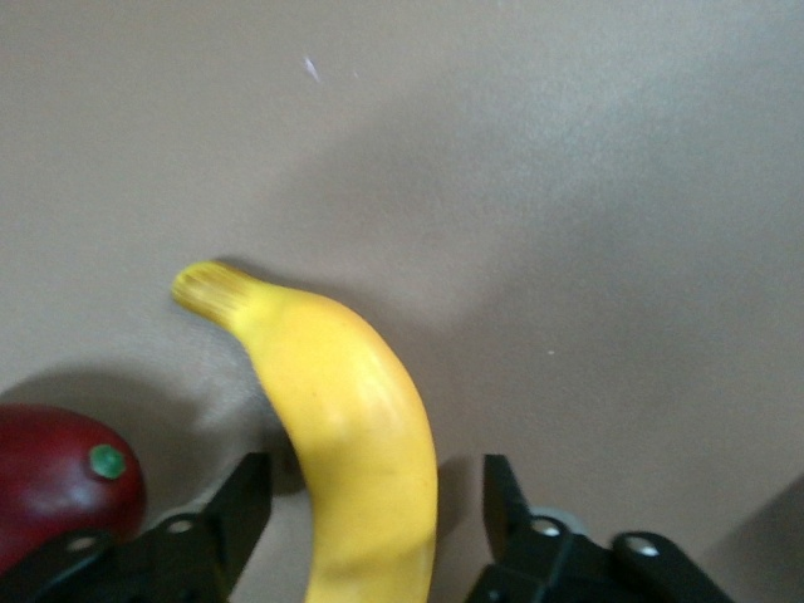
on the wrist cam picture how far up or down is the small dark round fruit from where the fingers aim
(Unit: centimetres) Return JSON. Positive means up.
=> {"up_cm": 2.5}
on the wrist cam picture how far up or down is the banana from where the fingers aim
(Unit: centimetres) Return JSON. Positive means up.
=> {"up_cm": 4.2}
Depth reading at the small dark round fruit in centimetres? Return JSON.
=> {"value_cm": 11.8}
